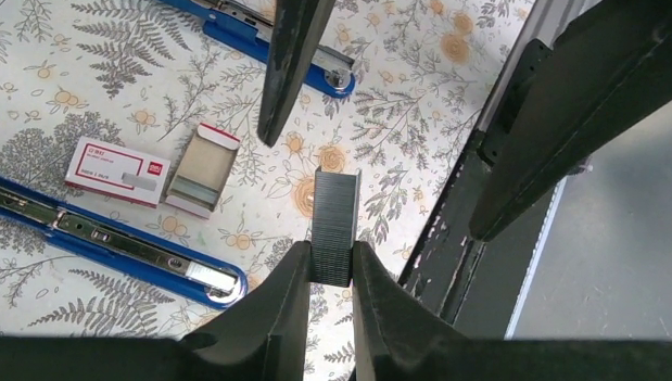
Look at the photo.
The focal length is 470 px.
**Check if the spot at (18, 127) is closer to camera than the staples at (333, 206).**
No.

**I'd like the distance from the camera to the spot at (455, 203). Round it.**
About 0.48 meters.

**From the staples at (333, 206), how far is the spot at (236, 34)? Round it.**
About 0.34 meters.

**The spot at (624, 148) closer than 0.31 meters to the lens?**
No.

**Estimate the true distance between the spot at (443, 223) and the spot at (482, 303). Round it.**
About 0.09 meters.

**Length of the straight line joining the spot at (422, 250) and the spot at (18, 127)? Round it.**
About 0.36 meters.

